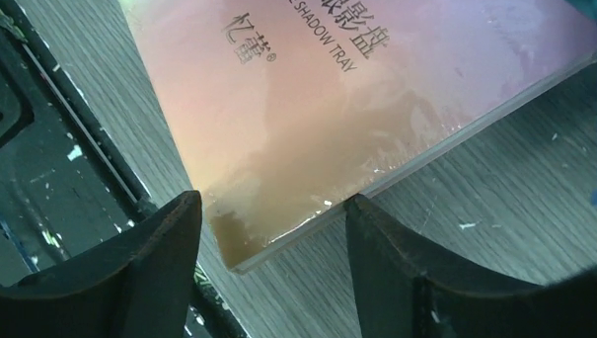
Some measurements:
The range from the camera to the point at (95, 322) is 6.0 cm.
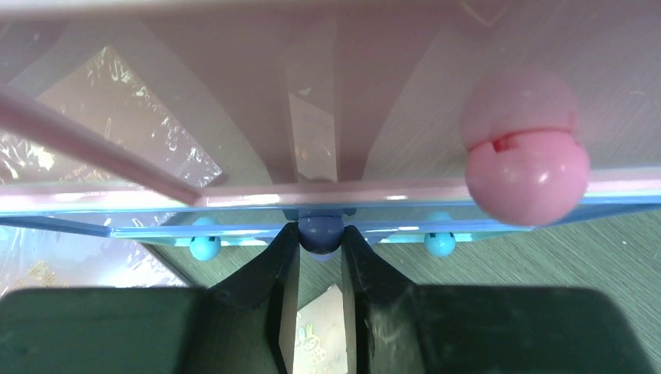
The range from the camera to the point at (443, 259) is 24.8 cm.
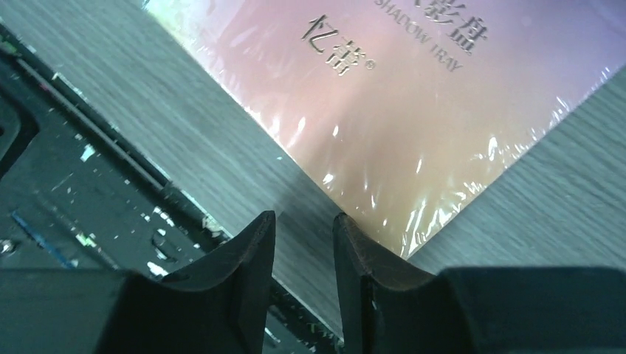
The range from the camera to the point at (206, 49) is 15.3 cm.
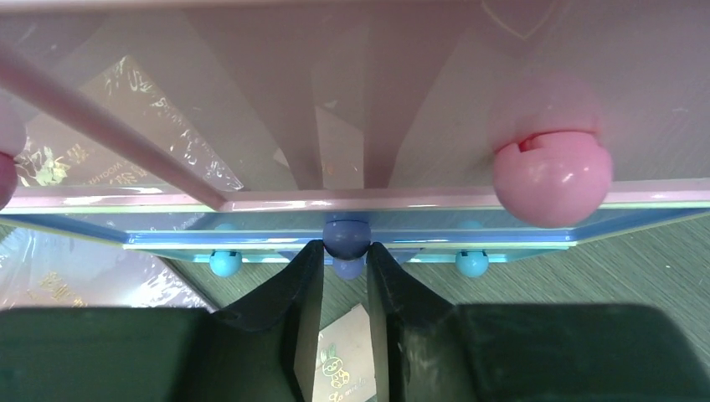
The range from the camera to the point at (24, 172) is 8.3 cm.
